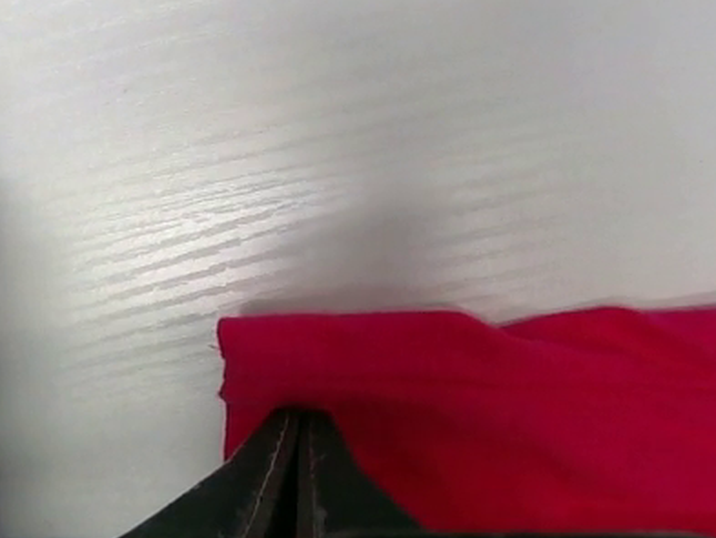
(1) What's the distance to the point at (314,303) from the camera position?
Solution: 14.6 cm
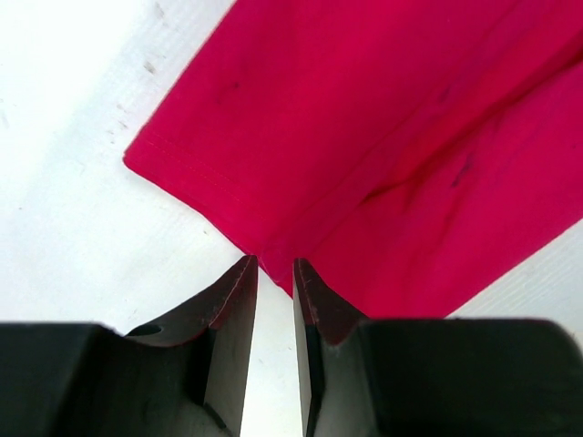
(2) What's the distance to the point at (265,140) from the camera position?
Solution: 20.2 cm
